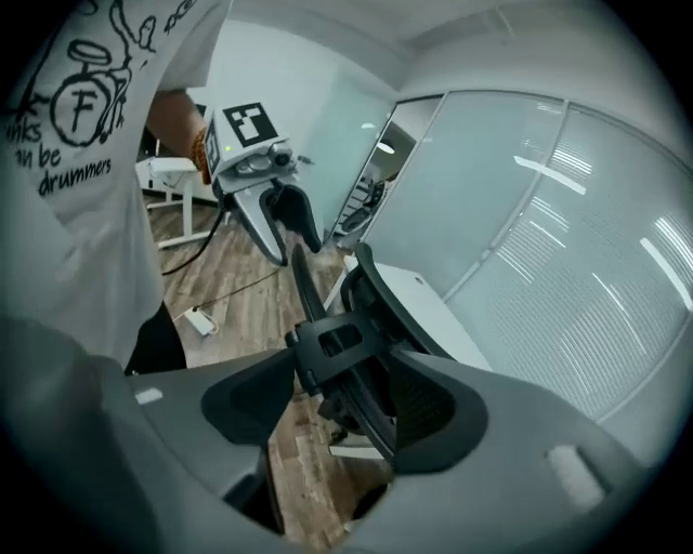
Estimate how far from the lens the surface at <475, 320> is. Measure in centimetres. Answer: 83.7 centimetres
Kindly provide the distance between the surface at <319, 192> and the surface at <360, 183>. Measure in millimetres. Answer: 731 millimetres
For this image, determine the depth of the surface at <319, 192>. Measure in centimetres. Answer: 257.2 centimetres
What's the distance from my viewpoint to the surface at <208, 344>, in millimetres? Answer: 913 millimetres
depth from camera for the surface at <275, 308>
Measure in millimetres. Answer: 1448 millimetres
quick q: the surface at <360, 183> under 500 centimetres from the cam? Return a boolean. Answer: true
